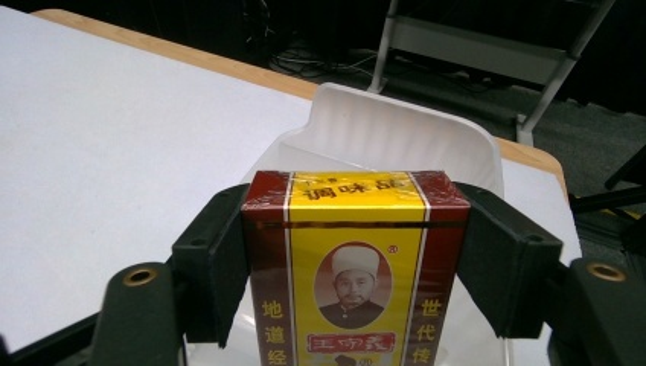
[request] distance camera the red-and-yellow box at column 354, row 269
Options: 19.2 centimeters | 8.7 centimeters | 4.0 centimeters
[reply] 8.7 centimeters
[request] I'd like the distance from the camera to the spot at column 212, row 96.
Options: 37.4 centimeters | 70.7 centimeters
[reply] 37.4 centimeters
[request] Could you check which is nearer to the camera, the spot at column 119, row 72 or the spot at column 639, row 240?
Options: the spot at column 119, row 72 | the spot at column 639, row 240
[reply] the spot at column 119, row 72
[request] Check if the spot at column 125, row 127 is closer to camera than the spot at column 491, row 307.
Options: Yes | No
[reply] No
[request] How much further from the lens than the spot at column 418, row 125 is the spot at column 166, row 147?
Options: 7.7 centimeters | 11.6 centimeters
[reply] 7.7 centimeters
